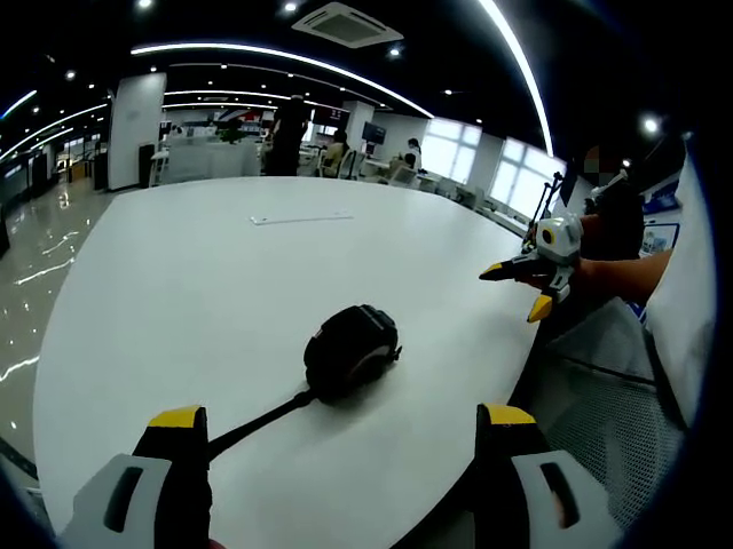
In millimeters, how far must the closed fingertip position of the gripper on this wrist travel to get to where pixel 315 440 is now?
101

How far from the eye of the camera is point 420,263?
1.749ft

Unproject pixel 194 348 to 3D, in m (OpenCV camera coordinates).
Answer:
(-0.174, 0.063, 0.219)

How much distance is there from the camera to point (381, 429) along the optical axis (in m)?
0.201

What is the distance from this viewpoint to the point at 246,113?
4.815 meters

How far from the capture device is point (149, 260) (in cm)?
31.3

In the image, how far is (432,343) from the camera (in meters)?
0.318

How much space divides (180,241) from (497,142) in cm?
641.1

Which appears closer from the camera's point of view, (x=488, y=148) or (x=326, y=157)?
(x=326, y=157)

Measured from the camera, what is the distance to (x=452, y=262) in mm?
595

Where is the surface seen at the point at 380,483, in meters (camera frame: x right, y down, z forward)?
(0.023, 0.161, 0.155)

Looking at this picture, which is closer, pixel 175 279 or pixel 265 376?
pixel 265 376

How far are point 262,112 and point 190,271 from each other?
7.064m

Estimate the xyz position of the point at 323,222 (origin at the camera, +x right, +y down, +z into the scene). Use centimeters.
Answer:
(-7.8, -17.5, 60.8)

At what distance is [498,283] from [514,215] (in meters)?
5.163

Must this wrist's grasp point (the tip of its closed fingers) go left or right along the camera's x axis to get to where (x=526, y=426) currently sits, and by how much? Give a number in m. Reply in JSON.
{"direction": "right", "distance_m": 0.071}

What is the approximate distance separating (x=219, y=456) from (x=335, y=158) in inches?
152.30

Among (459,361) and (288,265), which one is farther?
(288,265)

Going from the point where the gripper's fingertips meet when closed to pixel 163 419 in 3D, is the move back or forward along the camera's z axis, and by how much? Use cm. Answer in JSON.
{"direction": "back", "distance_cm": 5.0}

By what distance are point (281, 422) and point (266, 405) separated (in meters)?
0.022

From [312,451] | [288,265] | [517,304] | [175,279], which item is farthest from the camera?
[517,304]

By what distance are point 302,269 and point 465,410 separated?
320 millimetres

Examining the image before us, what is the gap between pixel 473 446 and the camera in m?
0.193

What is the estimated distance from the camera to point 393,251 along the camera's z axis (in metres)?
0.554

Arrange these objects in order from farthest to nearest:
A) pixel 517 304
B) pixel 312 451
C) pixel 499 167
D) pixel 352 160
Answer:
1. pixel 499 167
2. pixel 352 160
3. pixel 517 304
4. pixel 312 451

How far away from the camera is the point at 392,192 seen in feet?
4.184

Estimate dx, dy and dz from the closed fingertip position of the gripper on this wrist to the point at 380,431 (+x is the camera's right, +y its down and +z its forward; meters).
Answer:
(0.022, 0.073, 0.083)
